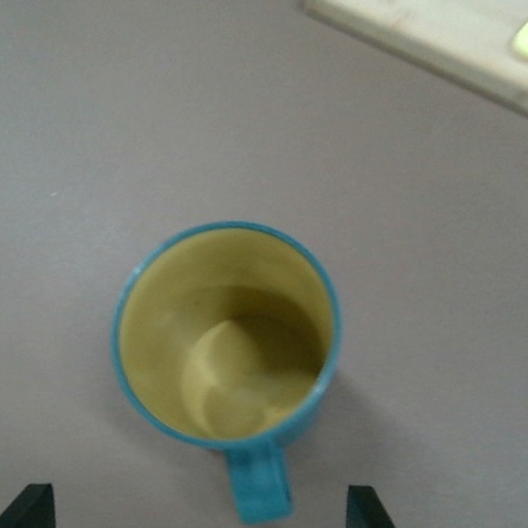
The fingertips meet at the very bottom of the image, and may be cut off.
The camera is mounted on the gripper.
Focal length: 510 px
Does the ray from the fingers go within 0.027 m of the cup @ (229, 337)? no
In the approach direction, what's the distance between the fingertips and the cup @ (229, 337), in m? 0.116 m
